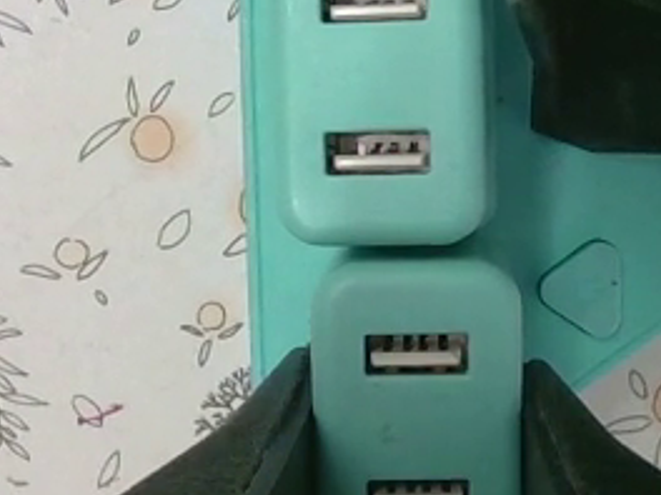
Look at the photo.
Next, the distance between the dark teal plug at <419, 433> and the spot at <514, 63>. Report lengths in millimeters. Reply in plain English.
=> The dark teal plug at <419, 433> and the spot at <514, 63> are 67 mm apart.
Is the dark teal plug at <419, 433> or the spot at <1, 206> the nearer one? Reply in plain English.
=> Measured from the camera, the closer of the dark teal plug at <419, 433> and the spot at <1, 206> is the dark teal plug at <419, 433>.
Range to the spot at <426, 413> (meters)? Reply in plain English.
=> From the viewpoint of this photo, the spot at <426, 413> is 0.119 m away.
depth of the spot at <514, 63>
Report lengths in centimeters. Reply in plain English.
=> The spot at <514, 63> has a depth from the camera of 15.6 cm.
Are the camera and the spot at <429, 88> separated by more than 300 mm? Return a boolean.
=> False
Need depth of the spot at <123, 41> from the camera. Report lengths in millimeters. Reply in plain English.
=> In this image, the depth of the spot at <123, 41> is roughly 190 mm.
